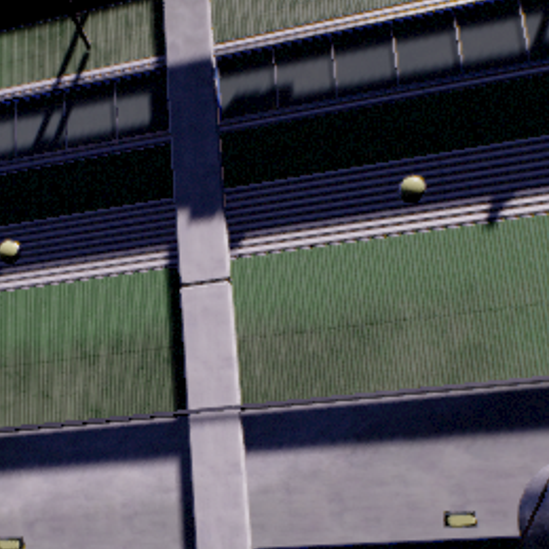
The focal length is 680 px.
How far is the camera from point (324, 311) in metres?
13.0

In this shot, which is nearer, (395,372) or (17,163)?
(395,372)

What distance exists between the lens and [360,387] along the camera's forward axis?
40.7 ft

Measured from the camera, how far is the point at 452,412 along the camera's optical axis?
12150 mm

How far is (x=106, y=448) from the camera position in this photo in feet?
40.4

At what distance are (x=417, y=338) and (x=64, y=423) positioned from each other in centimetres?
670

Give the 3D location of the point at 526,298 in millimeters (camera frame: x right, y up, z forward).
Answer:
(4271, -549, 12788)

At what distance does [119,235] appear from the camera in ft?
45.5

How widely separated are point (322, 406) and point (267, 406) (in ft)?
3.26

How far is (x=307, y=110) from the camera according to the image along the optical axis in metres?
14.5

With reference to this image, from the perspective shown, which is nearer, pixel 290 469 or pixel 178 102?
pixel 290 469

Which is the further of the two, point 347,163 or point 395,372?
point 347,163

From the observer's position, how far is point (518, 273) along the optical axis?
42.5 feet

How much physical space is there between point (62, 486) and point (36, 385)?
213 centimetres

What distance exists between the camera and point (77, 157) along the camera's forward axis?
14.6 metres

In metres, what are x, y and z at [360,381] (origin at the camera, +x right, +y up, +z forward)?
(1.49, -1.97, 12.46)

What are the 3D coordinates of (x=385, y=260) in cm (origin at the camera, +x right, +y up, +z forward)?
(194, 15, 1324)

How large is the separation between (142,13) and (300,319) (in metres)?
7.76

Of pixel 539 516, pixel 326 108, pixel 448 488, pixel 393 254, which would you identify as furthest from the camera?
pixel 326 108

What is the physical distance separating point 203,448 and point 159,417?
3.46 feet

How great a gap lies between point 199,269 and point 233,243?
0.87 meters

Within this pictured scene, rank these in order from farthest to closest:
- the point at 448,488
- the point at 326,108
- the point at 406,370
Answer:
the point at 326,108, the point at 406,370, the point at 448,488

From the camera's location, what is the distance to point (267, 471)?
39.3 ft
